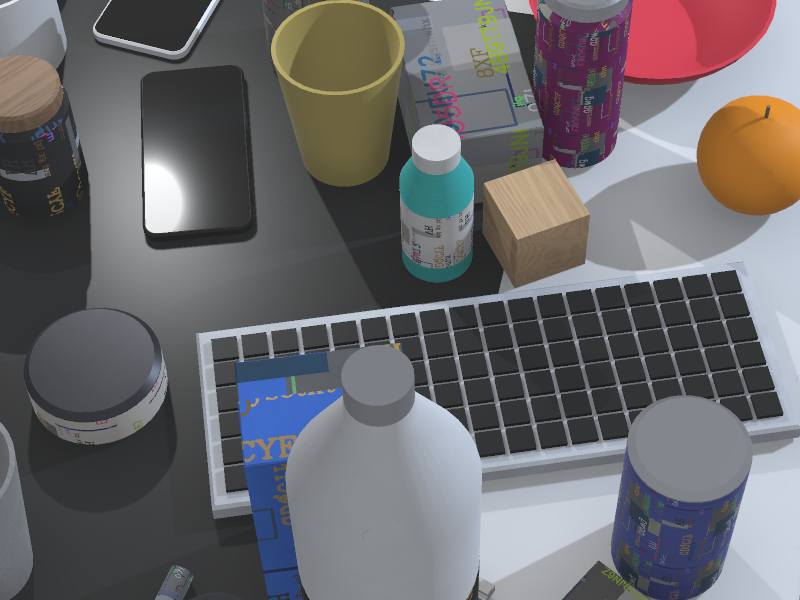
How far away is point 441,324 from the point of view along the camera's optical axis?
42.18 inches

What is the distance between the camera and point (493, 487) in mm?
1020

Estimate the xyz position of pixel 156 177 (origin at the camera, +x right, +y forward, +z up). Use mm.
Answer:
(-167, 1162, 84)

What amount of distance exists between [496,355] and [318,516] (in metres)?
0.341

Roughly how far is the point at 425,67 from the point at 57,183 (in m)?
0.257

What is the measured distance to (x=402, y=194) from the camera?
106.3 cm

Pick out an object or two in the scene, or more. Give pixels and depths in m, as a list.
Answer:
- phone (195, 154): 1.174 m

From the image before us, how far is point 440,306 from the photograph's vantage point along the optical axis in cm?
108.4

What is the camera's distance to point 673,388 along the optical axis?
40.89 inches

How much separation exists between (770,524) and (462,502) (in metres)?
0.327

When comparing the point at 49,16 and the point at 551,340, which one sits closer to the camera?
the point at 551,340

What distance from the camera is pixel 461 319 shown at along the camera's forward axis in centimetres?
107.3

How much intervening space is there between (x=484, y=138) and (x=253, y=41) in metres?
0.237

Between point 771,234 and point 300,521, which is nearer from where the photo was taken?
point 300,521

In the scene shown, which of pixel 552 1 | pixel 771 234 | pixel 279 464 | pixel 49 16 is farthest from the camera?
pixel 49 16

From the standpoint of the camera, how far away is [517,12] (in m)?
1.261

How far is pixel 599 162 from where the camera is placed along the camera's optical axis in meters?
1.172

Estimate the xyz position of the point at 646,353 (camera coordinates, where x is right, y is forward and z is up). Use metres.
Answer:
(0.154, 1.056, -0.033)
